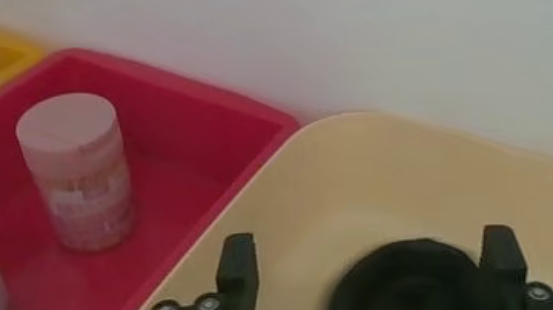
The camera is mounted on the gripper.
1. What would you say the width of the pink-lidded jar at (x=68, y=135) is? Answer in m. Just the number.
0.046
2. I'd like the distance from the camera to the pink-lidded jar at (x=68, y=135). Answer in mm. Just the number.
306
